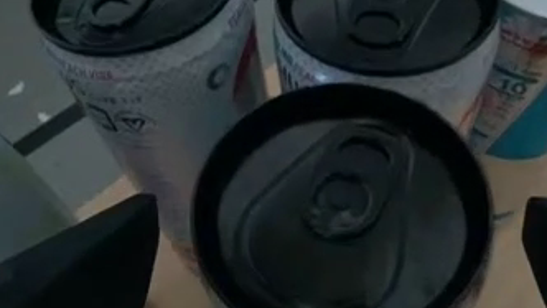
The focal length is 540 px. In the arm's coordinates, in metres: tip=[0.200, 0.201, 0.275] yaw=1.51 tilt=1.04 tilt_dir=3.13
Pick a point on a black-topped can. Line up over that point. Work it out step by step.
Black-topped can: at (340, 219)
Going straight down, the gripper lands at: (355, 226)
Error right in the image ≈ -0.003 m
Error up in the image ≈ -0.006 m
Image right, in the arm's axes = (cos(yaw), sin(yaw)) = (cos(1.51), sin(1.51)) = (0.061, 0.998)
Image up, in the arm's axes = (-sin(yaw), cos(yaw)) = (-0.998, 0.061)
Move = error right × image right + error up × image up = -0.003 × (0.061, 0.998) + (-0.006) × (-0.998, 0.061) = (0.006, -0.003) m
Goal = tip + move = (0.200, 0.201) + (0.006, -0.003) = (0.206, 0.198) m
Distance to move = √(0.006² + (-0.003)²) = 0.007 m
Lined up already (within 0.02 m)? 0.007 < 0.02, so yes
